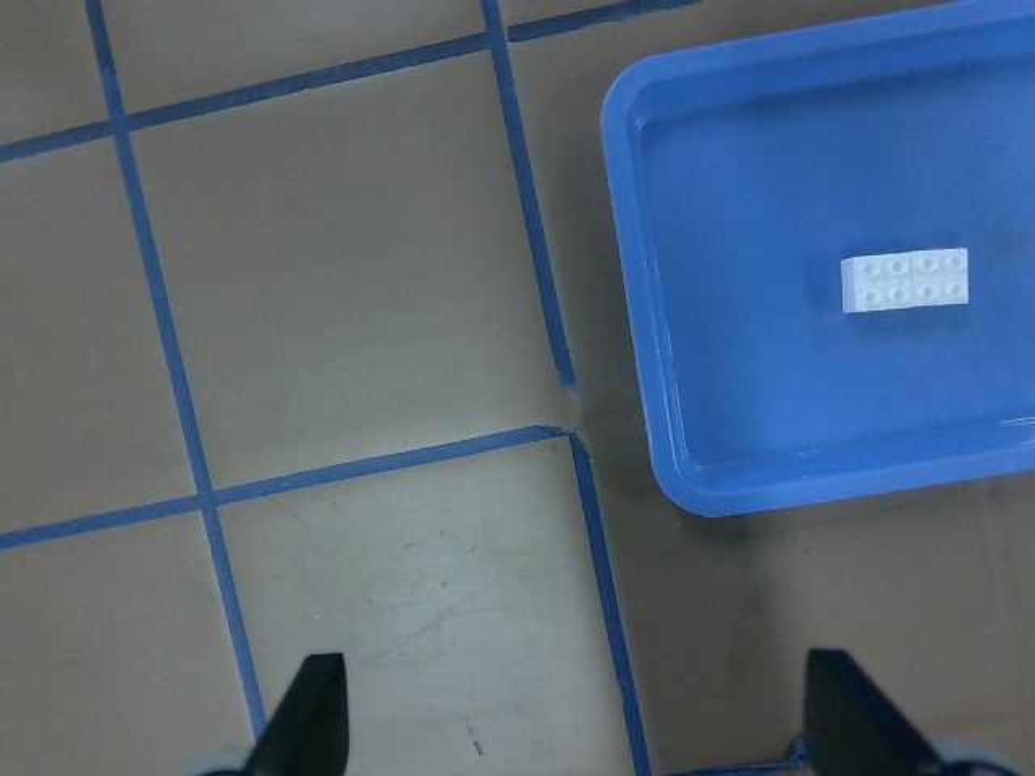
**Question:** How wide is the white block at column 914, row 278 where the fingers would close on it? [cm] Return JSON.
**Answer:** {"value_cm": 3.1}

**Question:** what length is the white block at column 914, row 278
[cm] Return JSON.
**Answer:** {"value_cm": 6.9}

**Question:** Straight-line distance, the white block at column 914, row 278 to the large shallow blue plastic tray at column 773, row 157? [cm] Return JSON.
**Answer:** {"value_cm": 10.8}

